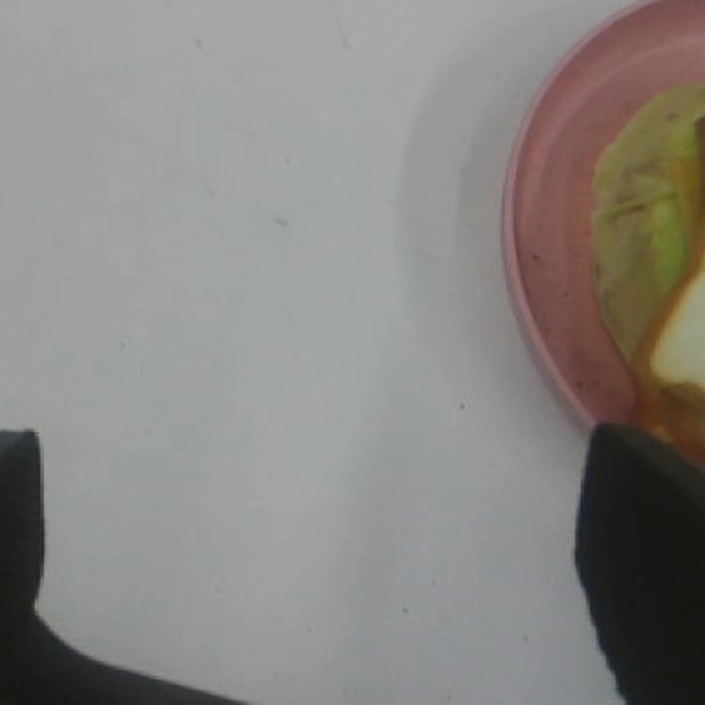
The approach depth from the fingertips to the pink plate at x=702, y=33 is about 26.8 centimeters.
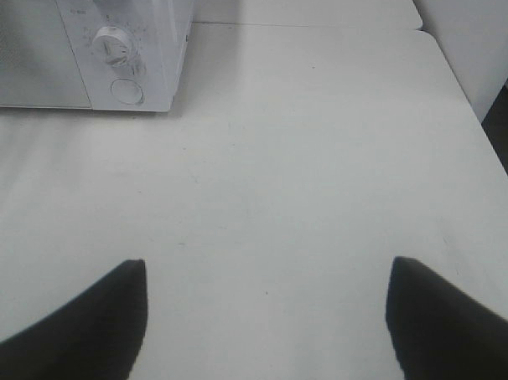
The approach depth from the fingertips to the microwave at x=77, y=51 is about 36.9 centimeters.
